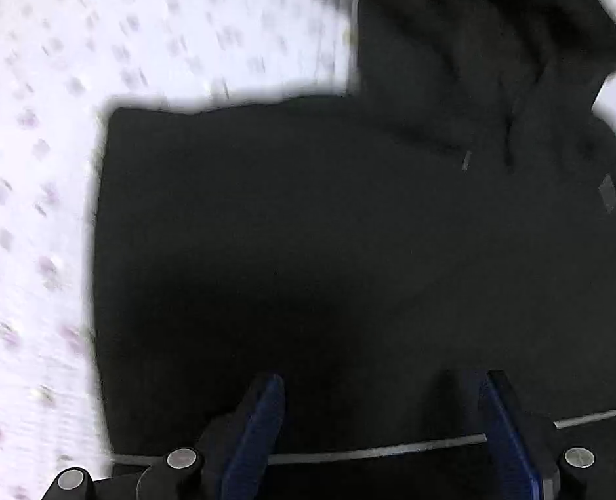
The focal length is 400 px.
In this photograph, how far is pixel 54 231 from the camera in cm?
18.8

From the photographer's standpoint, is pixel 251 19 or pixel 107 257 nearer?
pixel 107 257

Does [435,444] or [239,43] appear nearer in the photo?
[435,444]

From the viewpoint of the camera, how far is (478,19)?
0.881ft

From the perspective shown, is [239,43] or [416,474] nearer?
[416,474]

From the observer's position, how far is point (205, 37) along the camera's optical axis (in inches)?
9.86

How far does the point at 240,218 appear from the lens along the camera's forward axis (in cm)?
18.6

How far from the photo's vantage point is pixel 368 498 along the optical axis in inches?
5.52

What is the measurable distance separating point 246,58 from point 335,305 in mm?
175

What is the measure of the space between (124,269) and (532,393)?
0.201 metres

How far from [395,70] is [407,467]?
21.9 centimetres

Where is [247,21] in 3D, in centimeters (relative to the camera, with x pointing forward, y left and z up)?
(26.0, 5.1, 16.5)

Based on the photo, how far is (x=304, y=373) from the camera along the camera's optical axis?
0.162m

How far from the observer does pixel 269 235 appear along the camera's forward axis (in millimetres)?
183

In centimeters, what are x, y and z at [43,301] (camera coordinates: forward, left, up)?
(17.5, 13.7, -2.4)

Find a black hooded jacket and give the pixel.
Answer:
(393, 230)

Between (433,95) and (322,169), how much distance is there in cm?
9.0

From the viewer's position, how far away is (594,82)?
0.834 ft
